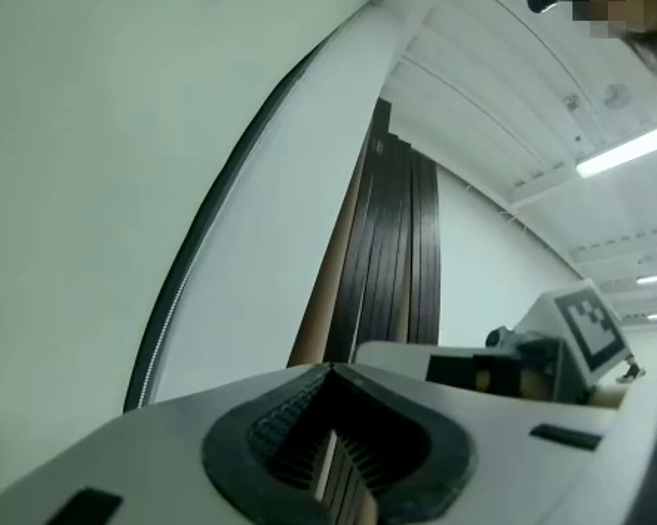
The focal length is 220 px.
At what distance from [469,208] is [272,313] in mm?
2494

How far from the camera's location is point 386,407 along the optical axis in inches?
2.65

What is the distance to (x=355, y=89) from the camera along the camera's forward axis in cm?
60.0

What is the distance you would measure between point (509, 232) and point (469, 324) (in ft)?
4.60

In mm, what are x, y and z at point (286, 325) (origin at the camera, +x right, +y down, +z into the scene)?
(-85, 130, 448)

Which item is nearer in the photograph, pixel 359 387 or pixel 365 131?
pixel 359 387

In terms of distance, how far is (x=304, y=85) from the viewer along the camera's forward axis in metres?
0.55

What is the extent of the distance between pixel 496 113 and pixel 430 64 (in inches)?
28.26

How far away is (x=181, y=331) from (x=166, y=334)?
0.099 ft

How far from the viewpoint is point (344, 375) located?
9.3 centimetres

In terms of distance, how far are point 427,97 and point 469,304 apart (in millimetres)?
1945

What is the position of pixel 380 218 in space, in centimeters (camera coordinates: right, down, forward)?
(18.0, -15.1, 75.3)

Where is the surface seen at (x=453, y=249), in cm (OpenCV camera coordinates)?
(119.5, -11.4, 198.7)

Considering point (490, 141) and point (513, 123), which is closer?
point (513, 123)

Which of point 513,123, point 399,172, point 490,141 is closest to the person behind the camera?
point 399,172

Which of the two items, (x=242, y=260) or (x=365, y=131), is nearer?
(x=242, y=260)

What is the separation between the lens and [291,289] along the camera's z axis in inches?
18.17

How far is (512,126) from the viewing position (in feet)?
4.82

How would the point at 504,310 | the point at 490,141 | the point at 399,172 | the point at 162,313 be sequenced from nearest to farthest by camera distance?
1. the point at 162,313
2. the point at 399,172
3. the point at 490,141
4. the point at 504,310

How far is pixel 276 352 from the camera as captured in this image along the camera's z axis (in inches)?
17.08

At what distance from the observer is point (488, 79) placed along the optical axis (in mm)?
1194

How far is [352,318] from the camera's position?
55.7cm

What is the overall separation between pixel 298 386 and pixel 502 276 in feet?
9.38
